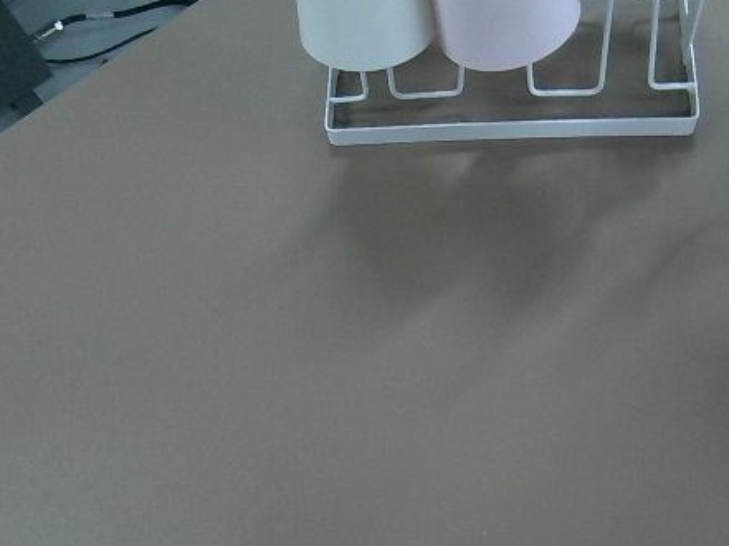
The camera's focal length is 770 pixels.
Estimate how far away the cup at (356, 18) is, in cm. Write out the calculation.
Real span ≈ 7.0 cm
Opposite edges: (298, 18), (432, 18)
Span in pixels = 432 − 298 = 134 px
Depth = focal length × real span ÷ span in pixels = 770 × 7.0 ÷ 134 = 40.2 cm
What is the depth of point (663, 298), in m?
0.42
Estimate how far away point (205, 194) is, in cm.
48.8
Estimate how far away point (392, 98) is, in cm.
49.7
